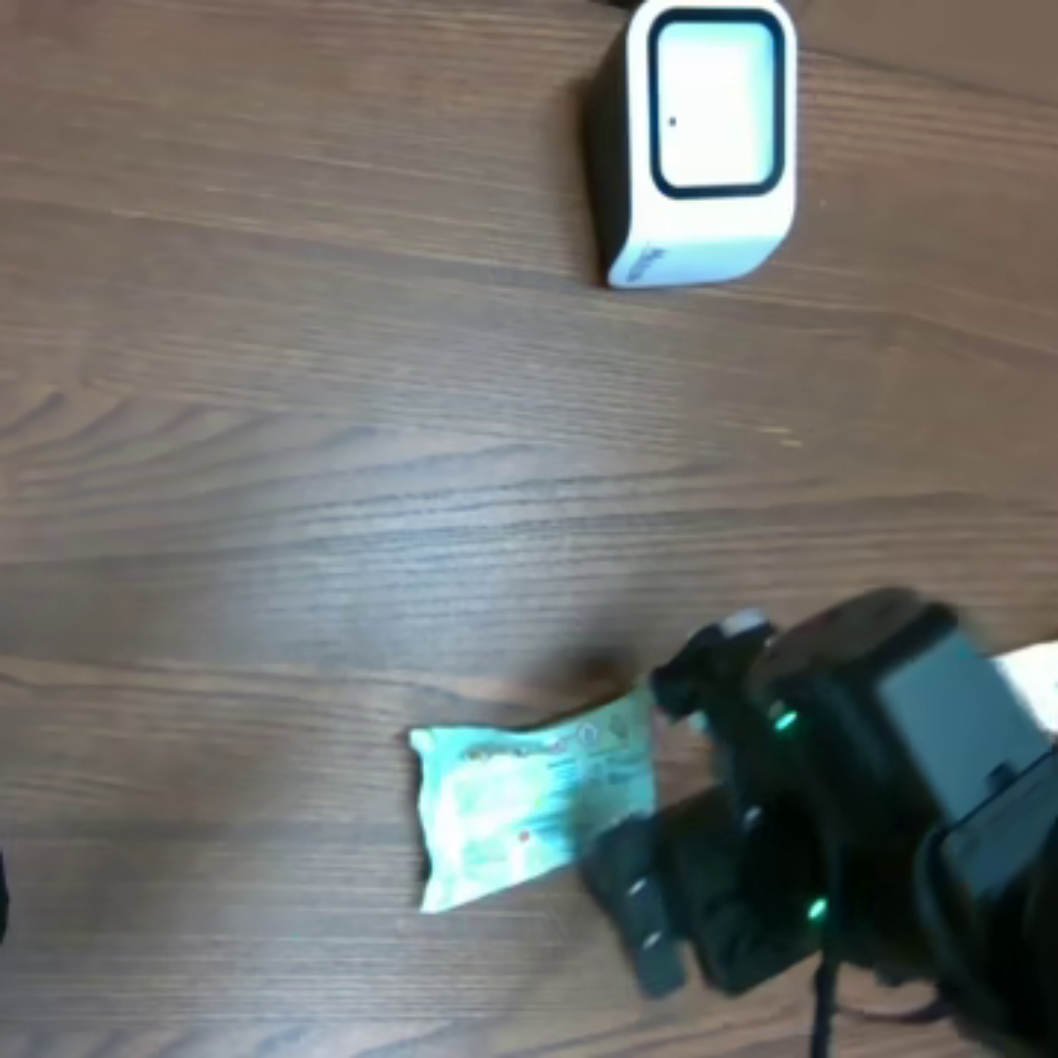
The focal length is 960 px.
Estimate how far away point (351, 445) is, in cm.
47.1
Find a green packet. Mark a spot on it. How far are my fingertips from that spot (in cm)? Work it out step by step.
Where the fingertips would meet: pixel (485, 870), depth ≈ 9.5 cm
Green packet: pixel (530, 792), depth ≈ 46.6 cm
Forward = object depth − fingertip depth = 46.6 − 9.5 = 37.1 cm
Right of the fingertips ≈ 1.8 cm
Down from the fingertips ≈ 9.3 cm
Straight-line distance = √(forward² + right² + down²) = √(37.1² + 1.8² + 9.3²) = 38.3 cm
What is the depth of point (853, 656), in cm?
26.2
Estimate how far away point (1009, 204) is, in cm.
58.3
